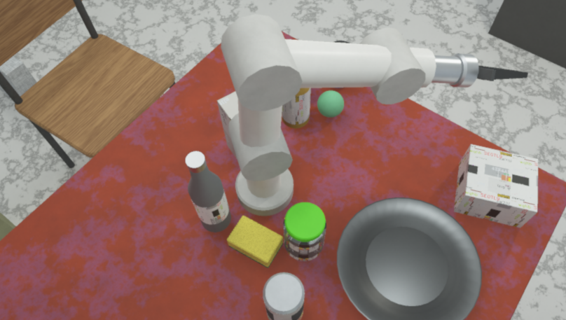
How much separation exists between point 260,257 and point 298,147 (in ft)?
0.89

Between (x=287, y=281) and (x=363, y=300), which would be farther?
(x=363, y=300)

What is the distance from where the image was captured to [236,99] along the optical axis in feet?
2.90

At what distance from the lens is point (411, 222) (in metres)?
0.91

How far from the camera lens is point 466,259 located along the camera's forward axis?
86.3cm

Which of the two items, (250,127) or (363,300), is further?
(363,300)

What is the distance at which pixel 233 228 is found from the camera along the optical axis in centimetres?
92.0

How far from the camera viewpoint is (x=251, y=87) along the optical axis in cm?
60.0

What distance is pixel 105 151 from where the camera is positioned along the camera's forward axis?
101.8 centimetres

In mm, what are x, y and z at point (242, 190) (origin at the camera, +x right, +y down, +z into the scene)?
(-82, 61, 923)

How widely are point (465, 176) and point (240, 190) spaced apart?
44.1 cm

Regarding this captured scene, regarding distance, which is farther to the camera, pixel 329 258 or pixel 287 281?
pixel 329 258

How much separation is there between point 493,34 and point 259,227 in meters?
2.06

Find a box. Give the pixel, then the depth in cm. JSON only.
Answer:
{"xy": [497, 186], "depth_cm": 87.1}

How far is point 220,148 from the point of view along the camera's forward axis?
101.6 cm

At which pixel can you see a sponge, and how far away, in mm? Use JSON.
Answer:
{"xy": [255, 241], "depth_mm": 868}

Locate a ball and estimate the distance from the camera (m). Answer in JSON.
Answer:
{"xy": [330, 103], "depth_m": 1.005}

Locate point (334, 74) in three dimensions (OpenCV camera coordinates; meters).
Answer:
(0.076, -0.126, 0.684)

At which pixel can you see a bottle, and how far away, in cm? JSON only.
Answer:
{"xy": [207, 194], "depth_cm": 78.8}

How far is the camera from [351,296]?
828 millimetres
